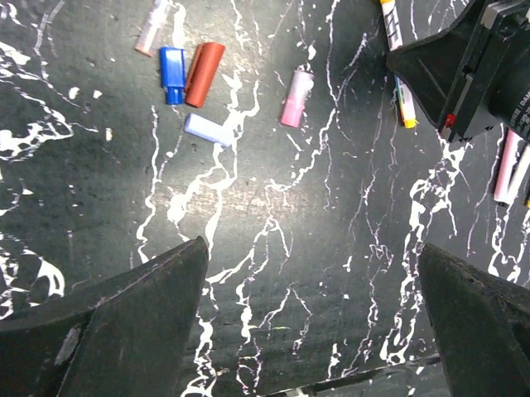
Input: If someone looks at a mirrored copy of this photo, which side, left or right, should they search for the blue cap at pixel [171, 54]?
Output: right
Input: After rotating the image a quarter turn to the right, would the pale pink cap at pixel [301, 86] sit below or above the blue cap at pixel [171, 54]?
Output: below
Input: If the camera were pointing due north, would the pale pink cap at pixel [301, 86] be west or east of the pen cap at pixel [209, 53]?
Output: east
